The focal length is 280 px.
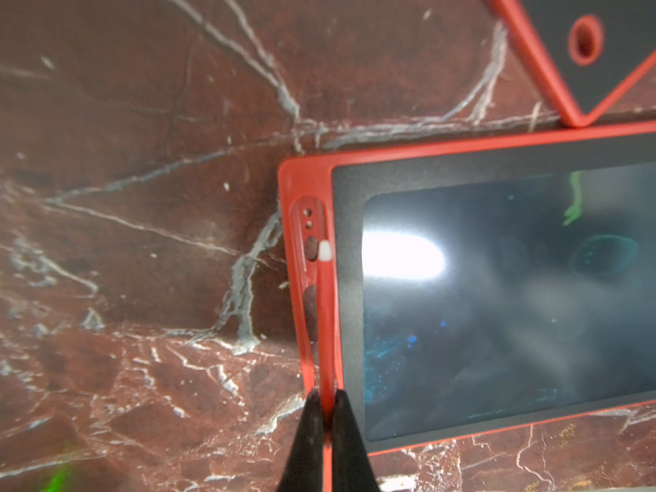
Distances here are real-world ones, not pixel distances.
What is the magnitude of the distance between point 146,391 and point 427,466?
16.0 centimetres

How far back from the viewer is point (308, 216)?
8.3 centimetres

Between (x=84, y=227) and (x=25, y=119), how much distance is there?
2.7cm

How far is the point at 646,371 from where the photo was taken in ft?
0.471

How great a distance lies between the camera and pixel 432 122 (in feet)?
0.258

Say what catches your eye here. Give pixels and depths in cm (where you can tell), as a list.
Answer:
- stylus [326,324]
- writing tablet [531,298]: 11.0 cm

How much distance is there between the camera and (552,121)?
0.272 feet

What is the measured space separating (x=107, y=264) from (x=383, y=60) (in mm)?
97

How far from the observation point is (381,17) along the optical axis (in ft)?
0.216

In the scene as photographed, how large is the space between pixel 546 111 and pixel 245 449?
17.5 cm

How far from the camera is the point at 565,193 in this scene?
0.298ft

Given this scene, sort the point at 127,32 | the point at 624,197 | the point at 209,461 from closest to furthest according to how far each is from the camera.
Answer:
the point at 127,32 < the point at 624,197 < the point at 209,461

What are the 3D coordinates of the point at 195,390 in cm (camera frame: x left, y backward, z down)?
(5.4, -11.3, 5.6)

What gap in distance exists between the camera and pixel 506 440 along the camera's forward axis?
6.48 inches

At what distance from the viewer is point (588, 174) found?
89mm

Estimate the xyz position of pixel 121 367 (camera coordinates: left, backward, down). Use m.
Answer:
(0.078, -0.103, 0.043)

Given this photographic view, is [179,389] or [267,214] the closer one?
[267,214]
